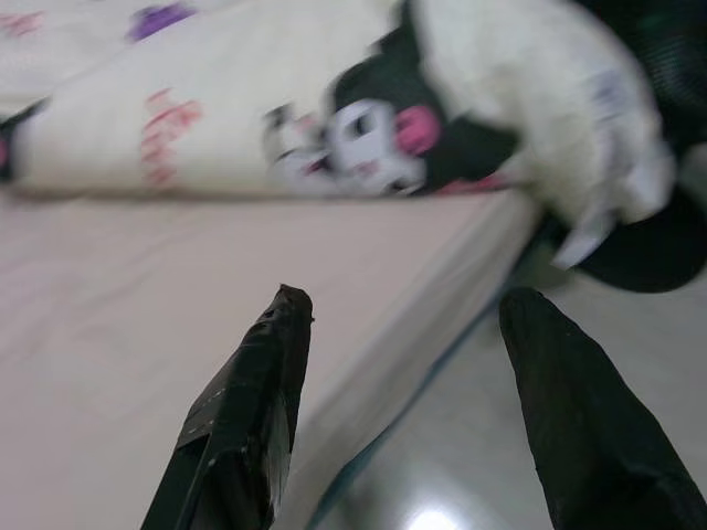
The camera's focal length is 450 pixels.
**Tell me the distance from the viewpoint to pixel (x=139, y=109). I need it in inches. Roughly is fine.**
16 inches.

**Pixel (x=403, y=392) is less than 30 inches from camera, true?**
yes

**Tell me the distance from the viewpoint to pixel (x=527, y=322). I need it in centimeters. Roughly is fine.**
Around 9 centimeters.

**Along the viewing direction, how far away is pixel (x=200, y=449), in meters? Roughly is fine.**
I'd say 0.06 meters.

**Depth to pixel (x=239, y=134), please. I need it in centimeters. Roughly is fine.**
Around 40 centimeters.

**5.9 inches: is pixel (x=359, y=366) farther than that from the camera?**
yes

